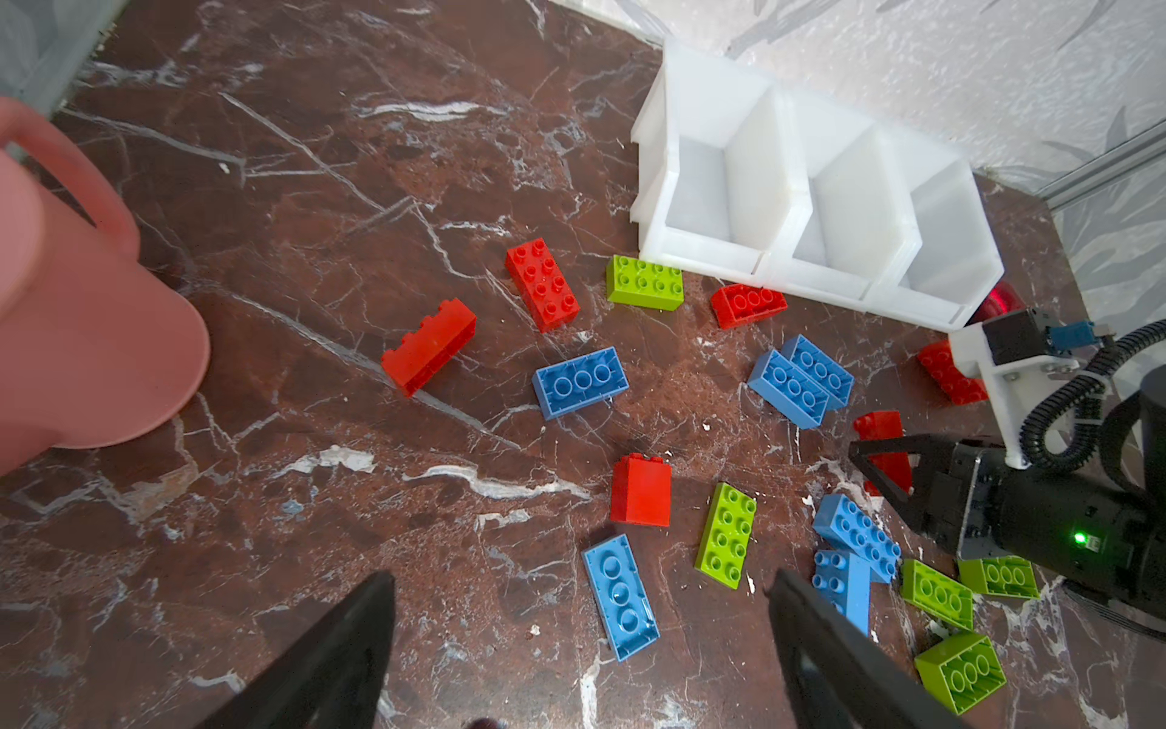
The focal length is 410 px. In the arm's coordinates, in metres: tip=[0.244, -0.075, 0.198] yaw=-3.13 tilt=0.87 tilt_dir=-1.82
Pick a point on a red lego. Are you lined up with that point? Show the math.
Red lego: pixel (410, 362)
Going straight down, the gripper lands at: (488, 555)
Offset right in the image: about -0.059 m
Offset up in the image: about 0.106 m
Image right, in the arm's axes = (cos(yaw), sin(yaw)) = (cos(-3.13), sin(-3.13)) = (-1.000, -0.012)
Image up, in the arm's axes = (-sin(yaw), cos(yaw)) = (0.012, -1.000)
Move = offset right * image right + offset up * image up = -0.059 * (-1.000, -0.012) + 0.106 * (0.012, -1.000) = (0.060, -0.105) m
Target = tip + move = (0.244, -0.075) + (0.060, -0.105) = (0.304, -0.180) m
Distance to move = sqrt(0.060^2 + (-0.105)^2) = 0.121 m
Lined up (within 0.02 m)? 0.121 >= 0.02, so no
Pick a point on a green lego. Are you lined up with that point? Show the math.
Green lego: pixel (730, 514)
Going straight down, the gripper lands at: (488, 555)
Offset right in the image: about 0.176 m
Offset up in the image: about 0.024 m
Image right, in the arm's axes = (cos(yaw), sin(yaw)) = (cos(-3.13), sin(-3.13)) = (-1.000, -0.012)
Image up, in the arm's axes = (-sin(yaw), cos(yaw)) = (0.012, -1.000)
Move = offset right * image right + offset up * image up = 0.176 * (-1.000, -0.012) + 0.024 * (0.012, -1.000) = (-0.176, -0.026) m
Target = tip + move = (0.244, -0.075) + (-0.176, -0.026) = (0.068, -0.101) m
Distance to move = sqrt((-0.176)^2 + (-0.026)^2) = 0.178 m
Lined up (within 0.02 m)? 0.178 >= 0.02, so no
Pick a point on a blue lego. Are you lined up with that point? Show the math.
Blue lego: pixel (629, 621)
Going straight down, the gripper lands at: (488, 555)
Offset right in the image: about 0.095 m
Offset up in the image: about -0.039 m
Image right, in the arm's axes = (cos(yaw), sin(yaw)) = (cos(-3.13), sin(-3.13)) = (-1.000, -0.012)
Image up, in the arm's axes = (-sin(yaw), cos(yaw)) = (0.012, -1.000)
Move = offset right * image right + offset up * image up = 0.095 * (-1.000, -0.012) + (-0.039) * (0.012, -1.000) = (-0.095, 0.038) m
Target = tip + move = (0.244, -0.075) + (-0.095, 0.038) = (0.149, -0.037) m
Distance to move = sqrt((-0.095)^2 + 0.038^2) = 0.102 m
Lined up (within 0.02 m)? 0.102 >= 0.02, so no
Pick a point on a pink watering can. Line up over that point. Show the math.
Pink watering can: pixel (103, 340)
Going straight down, the gripper lands at: (488, 555)
Offset right in the image: about -0.181 m
Offset up in the image: about 0.088 m
Image right, in the arm's axes = (cos(yaw), sin(yaw)) = (cos(-3.13), sin(-3.13)) = (-1.000, -0.012)
Image up, in the arm's axes = (-sin(yaw), cos(yaw)) = (0.012, -1.000)
Move = offset right * image right + offset up * image up = -0.181 * (-1.000, -0.012) + 0.088 * (0.012, -1.000) = (0.182, -0.086) m
Target = tip + move = (0.244, -0.075) + (0.182, -0.086) = (0.426, -0.161) m
Distance to move = sqrt(0.182^2 + (-0.086)^2) = 0.201 m
Already lined up (within 0.02 m)? 0.201 >= 0.02, so no
